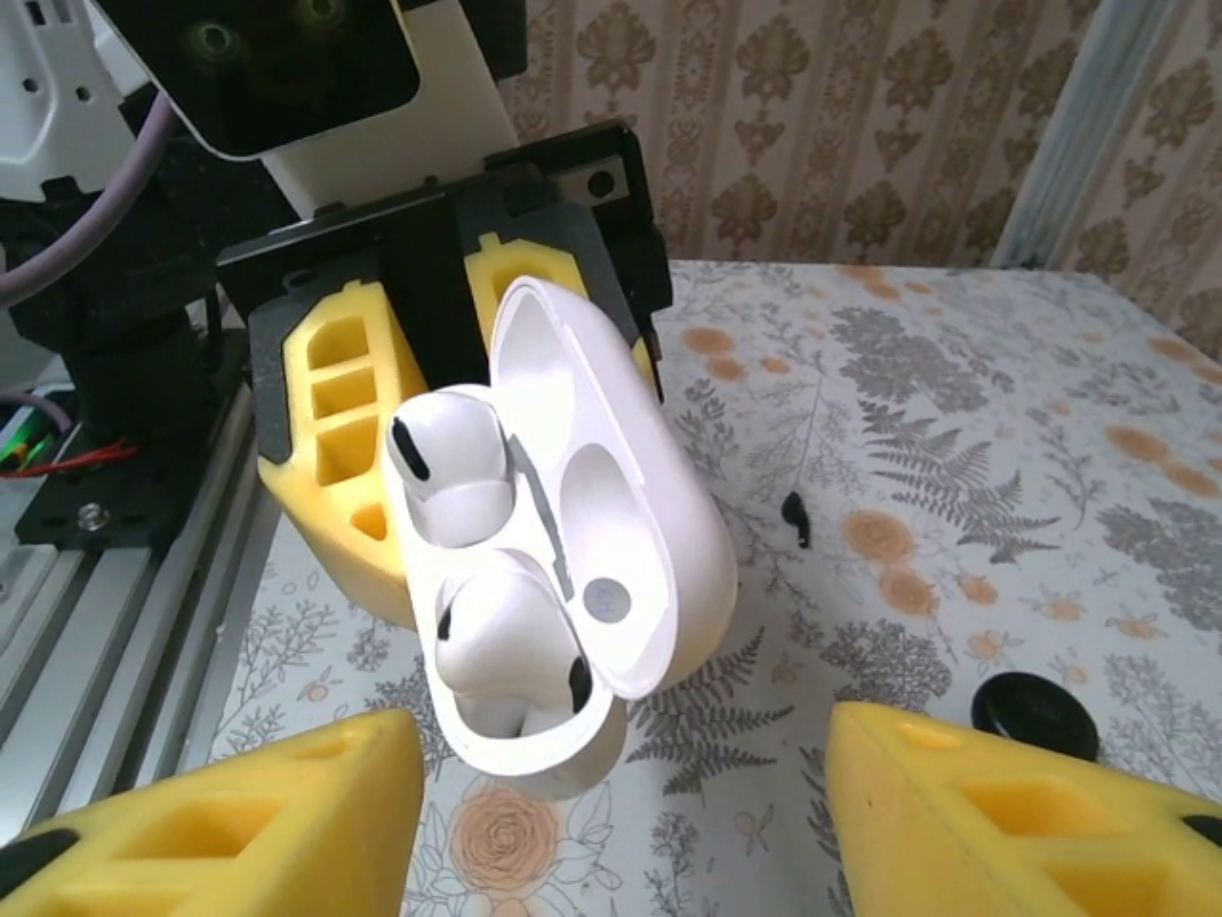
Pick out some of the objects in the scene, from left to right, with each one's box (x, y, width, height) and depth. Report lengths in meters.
white wireless earbud: [390, 392, 124, 156]; 0.099 m
small black plastic part: [391, 418, 41, 63]; 0.099 m
white wireless earbud: [435, 564, 157, 170]; 0.082 m
small black plastic part: [569, 657, 23, 57]; 0.086 m
small black plastic part: [781, 491, 29, 57]; 0.419 m
black round cap: [972, 672, 128, 88]; 0.310 m

